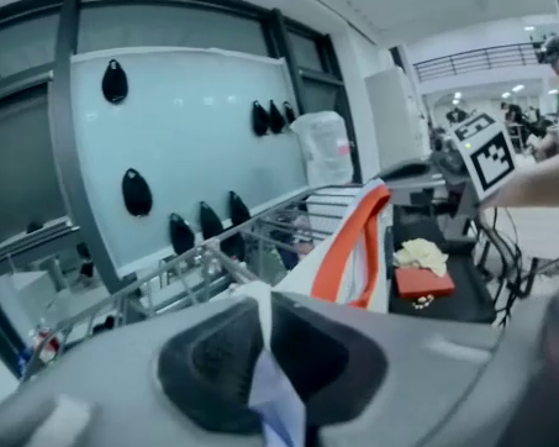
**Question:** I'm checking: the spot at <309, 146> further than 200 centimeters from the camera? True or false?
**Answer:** false

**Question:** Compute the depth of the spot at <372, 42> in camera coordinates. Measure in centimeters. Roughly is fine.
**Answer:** The spot at <372, 42> sits about 203 centimeters away.

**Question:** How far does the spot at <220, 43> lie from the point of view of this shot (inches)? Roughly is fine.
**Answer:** The spot at <220, 43> sits about 39 inches away.

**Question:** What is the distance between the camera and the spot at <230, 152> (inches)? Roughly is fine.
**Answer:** About 45 inches.

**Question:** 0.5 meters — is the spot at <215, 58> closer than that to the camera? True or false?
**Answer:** false

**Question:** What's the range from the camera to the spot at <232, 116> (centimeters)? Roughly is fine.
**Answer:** The depth is 111 centimeters.

